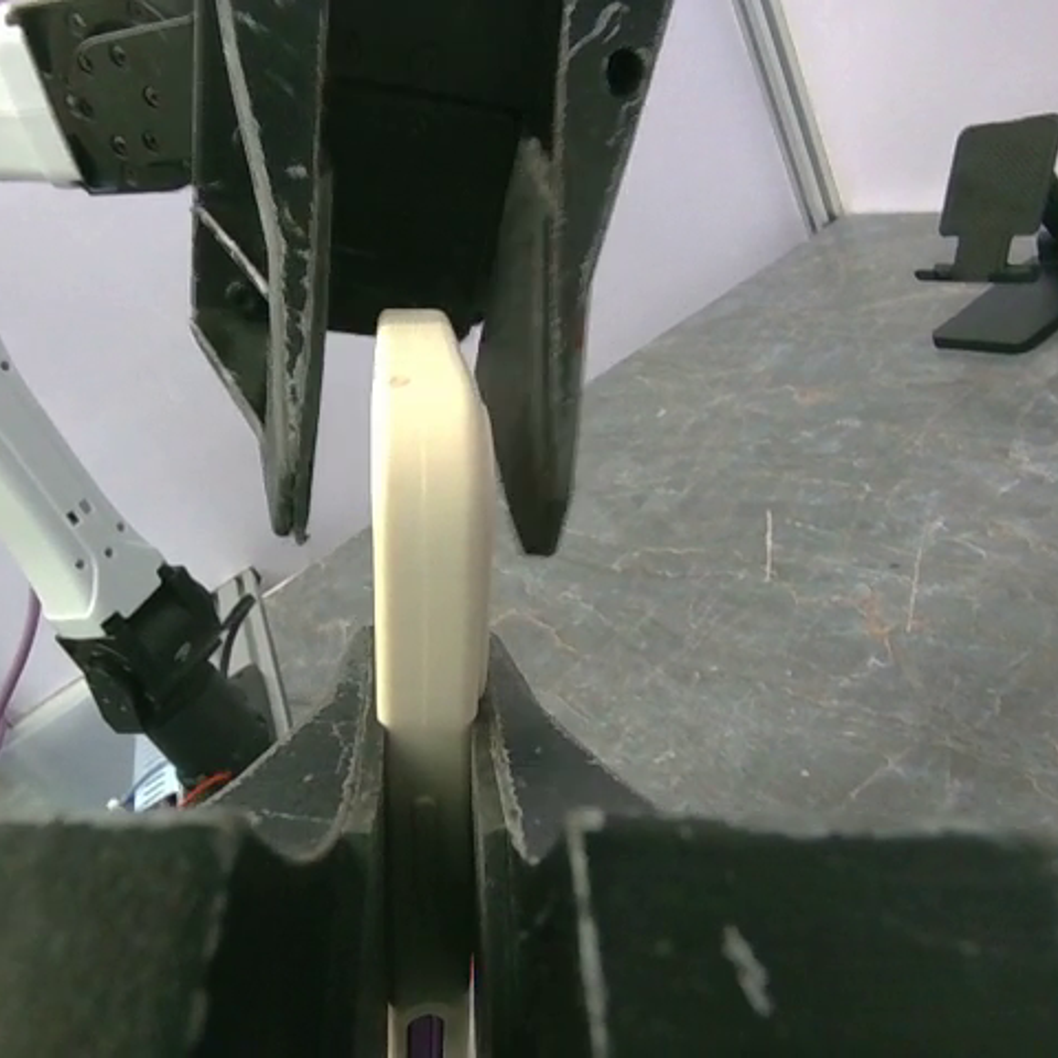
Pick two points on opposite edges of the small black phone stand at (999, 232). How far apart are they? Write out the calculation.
Real span ≈ 12.9 cm
Opposite edges: (954, 153), (1055, 329)
Span in the image = √((1055 − 954)² + (329 − 153)²) = 203 px
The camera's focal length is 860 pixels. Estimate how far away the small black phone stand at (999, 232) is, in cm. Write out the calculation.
Distance = focal length × real span / span in the image = 860 × 12.9 / 203 = 54.7 cm
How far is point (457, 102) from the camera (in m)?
0.166
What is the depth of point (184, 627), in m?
0.543
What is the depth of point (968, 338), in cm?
56.5
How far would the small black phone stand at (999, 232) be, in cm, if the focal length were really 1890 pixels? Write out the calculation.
Distance = focal length × real span / span in the image = 1890 × 12.9 / 203 = 120.1 cm
